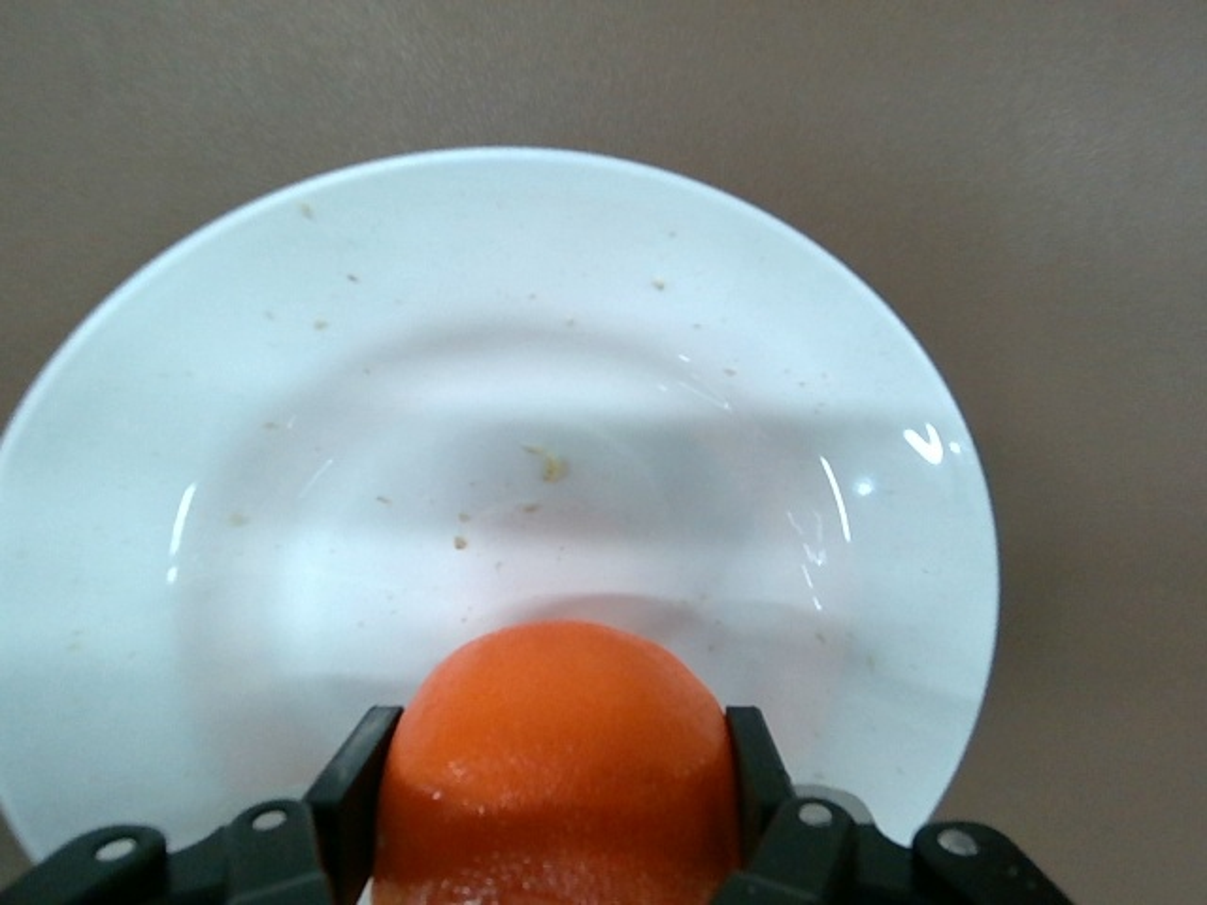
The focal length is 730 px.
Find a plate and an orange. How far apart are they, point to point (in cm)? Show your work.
Plate: at (442, 396), depth: about 17.0 cm
Orange: at (559, 768), depth: about 11.9 cm
Offset across the image: about 7.2 cm
Depth offset = 17.0 - 11.9 = 5.1 cm
Distance = sqrt(offset across the image^2 + depth offset^2) = sqrt(7.2^2 + 5.1^2) = 8.8 cm
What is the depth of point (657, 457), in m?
0.180
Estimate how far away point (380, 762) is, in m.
0.137
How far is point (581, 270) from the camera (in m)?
0.154
